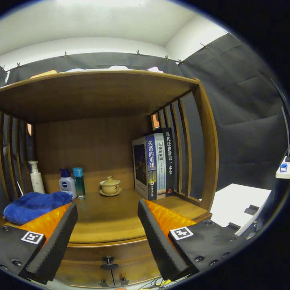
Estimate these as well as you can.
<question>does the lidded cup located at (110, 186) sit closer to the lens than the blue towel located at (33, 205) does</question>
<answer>No</answer>
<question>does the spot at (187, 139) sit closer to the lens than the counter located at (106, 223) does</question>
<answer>No</answer>
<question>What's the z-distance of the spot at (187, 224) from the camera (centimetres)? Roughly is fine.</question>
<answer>About 9 centimetres</answer>
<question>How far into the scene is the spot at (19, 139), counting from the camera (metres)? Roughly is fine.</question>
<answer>About 0.31 metres</answer>
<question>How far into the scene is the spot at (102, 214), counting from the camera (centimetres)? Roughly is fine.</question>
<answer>About 32 centimetres</answer>
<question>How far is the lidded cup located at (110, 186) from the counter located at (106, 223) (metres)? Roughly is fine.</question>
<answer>About 0.19 metres</answer>
